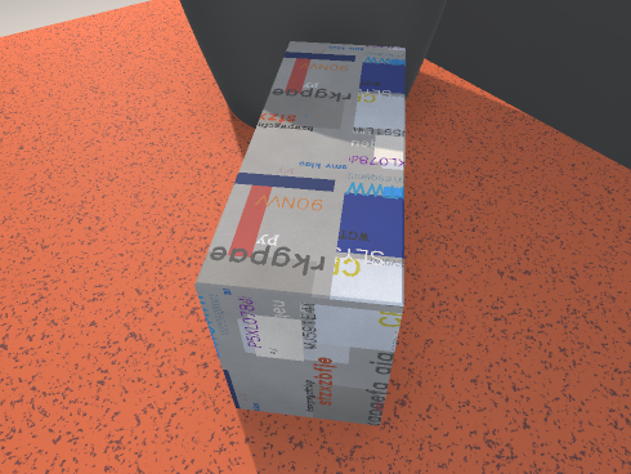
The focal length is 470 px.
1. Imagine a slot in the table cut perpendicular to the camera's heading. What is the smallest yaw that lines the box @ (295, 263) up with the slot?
82°
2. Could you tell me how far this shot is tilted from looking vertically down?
41°
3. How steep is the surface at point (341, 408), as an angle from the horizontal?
90°
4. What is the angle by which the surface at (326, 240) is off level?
0°
